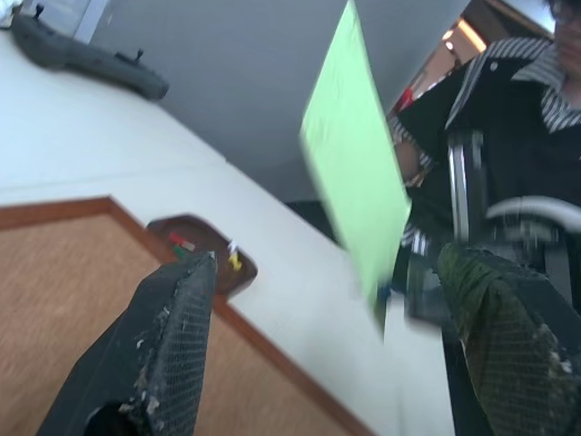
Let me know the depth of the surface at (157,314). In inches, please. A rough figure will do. Roughly 3 inches.
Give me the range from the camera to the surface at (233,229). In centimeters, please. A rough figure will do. I'd estimate 47 centimeters.
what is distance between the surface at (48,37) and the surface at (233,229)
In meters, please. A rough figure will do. Best guess: 0.34 meters.
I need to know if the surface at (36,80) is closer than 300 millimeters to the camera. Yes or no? no
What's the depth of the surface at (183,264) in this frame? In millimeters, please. Depth: 89 millimeters.
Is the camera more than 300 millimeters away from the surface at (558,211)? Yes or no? no
